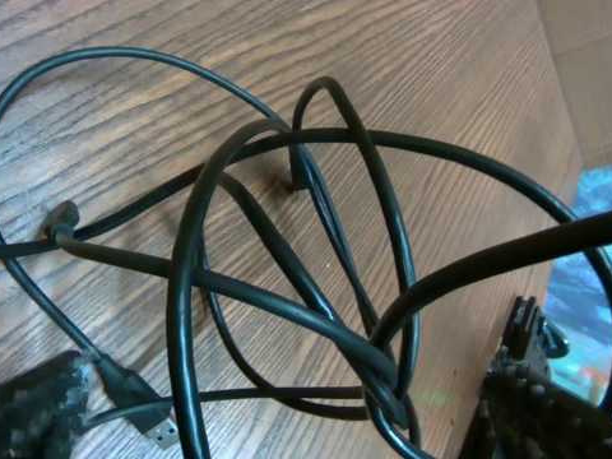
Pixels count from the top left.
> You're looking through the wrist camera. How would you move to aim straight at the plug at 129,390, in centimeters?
Left: 6.8 centimeters and down: 6.4 centimeters
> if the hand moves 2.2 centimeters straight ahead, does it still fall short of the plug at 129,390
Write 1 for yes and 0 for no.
1
